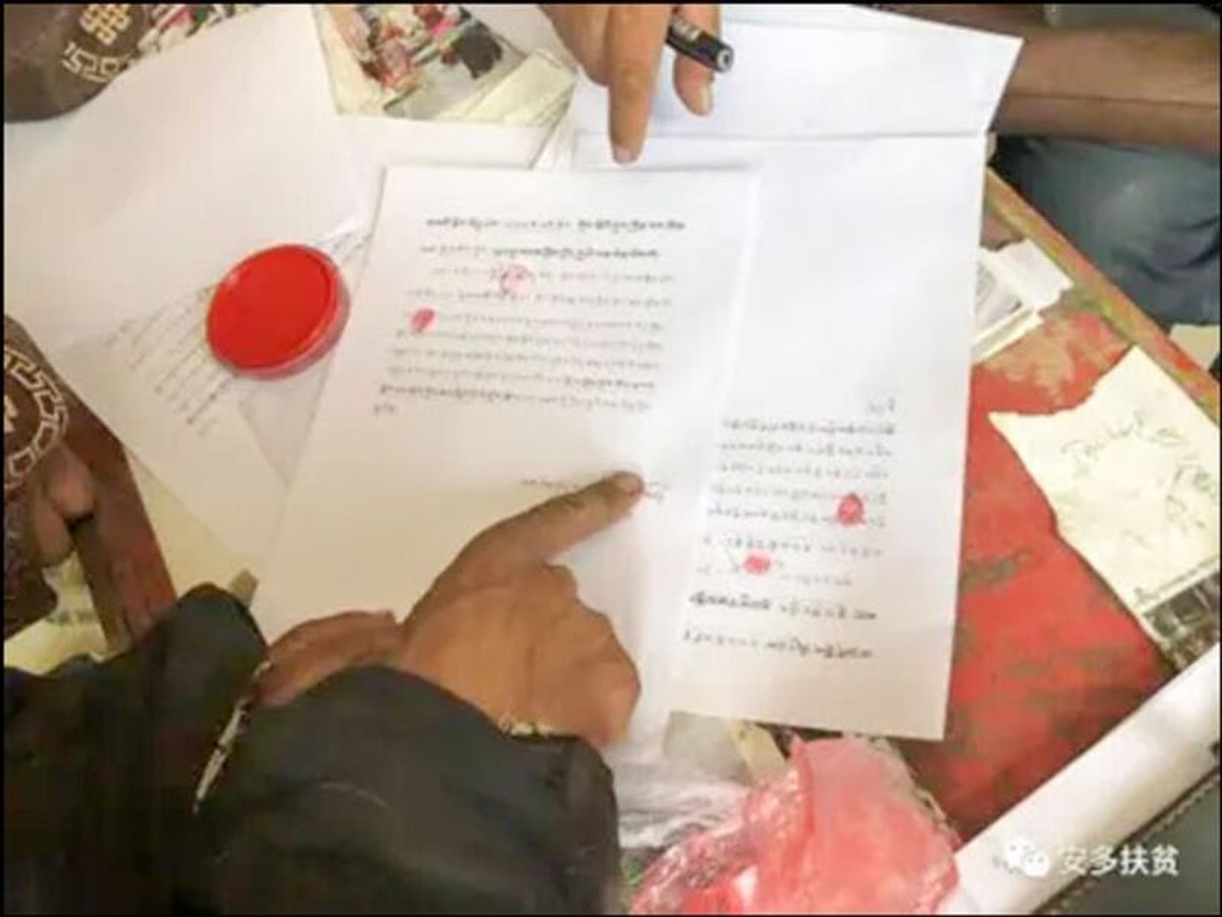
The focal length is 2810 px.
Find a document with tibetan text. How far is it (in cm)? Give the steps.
Pixel: (521, 393)
Endpoints: (274, 636), (704, 173)
Apparent size = √((704 - 274)² + (636 - 173)²) = 632 px
Real size ≈ 33.2 cm
Depth = focal length × real size / apparent size = 2810 × 33.2 / 632 = 147.6 cm
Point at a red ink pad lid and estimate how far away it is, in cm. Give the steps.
Pixel: (277, 312)
Endpoints: (216, 355), (338, 271)
Apparent size = √((338 - 216)² + (355 - 271)²) = 148 px
Real size ≈ 8.2 cm
Depth = focal length × real size / apparent size = 2810 × 8.2 / 148 = 155.7 cm
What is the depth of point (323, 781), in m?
1.234
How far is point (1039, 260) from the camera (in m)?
1.427
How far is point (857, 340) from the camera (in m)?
1.421
